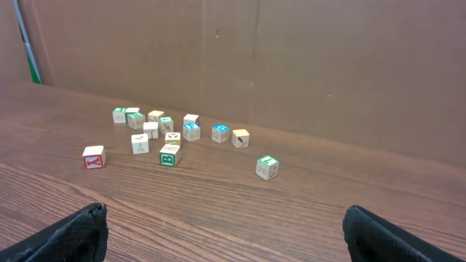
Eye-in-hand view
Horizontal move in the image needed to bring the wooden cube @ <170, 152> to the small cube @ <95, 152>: left.
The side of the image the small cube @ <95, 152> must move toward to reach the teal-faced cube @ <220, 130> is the right.
